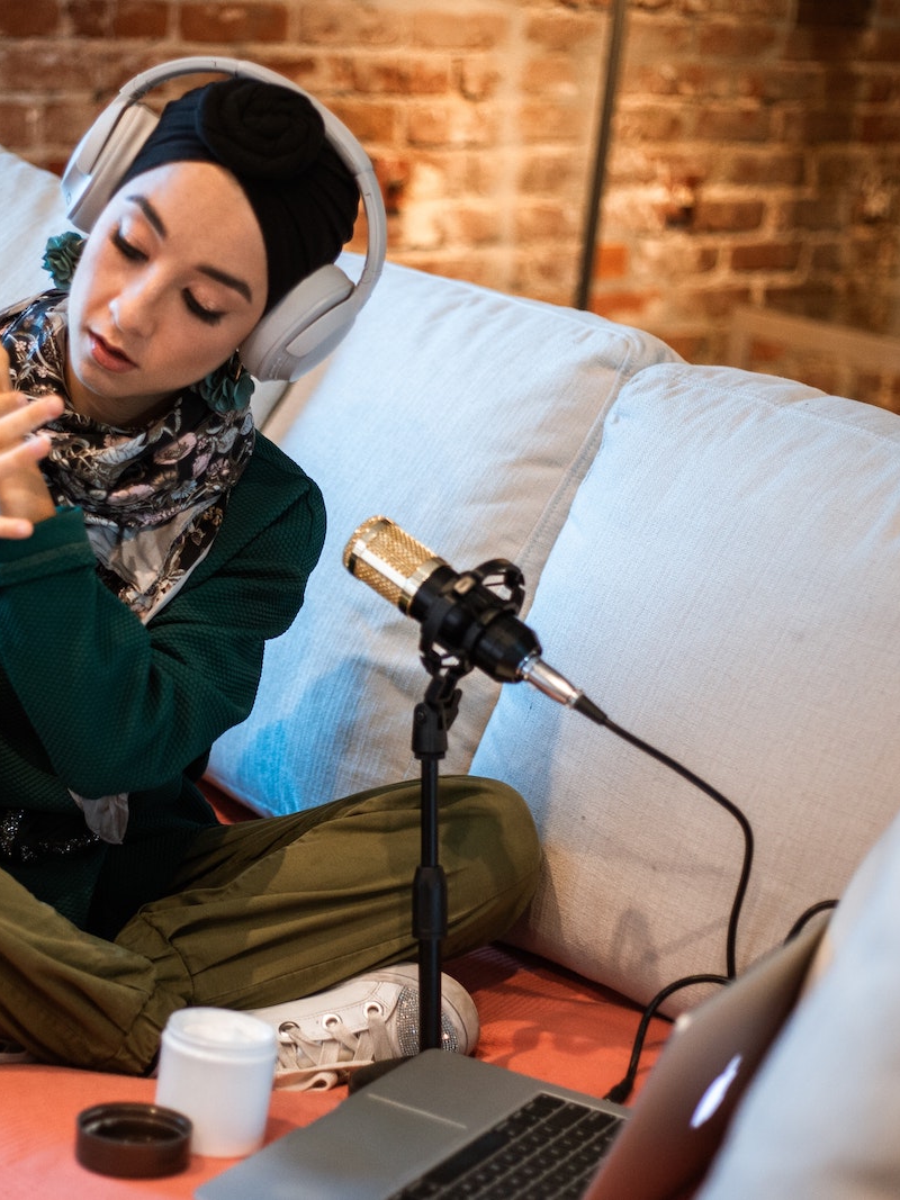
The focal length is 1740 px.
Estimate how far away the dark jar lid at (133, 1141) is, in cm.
107.3
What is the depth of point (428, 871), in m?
1.26
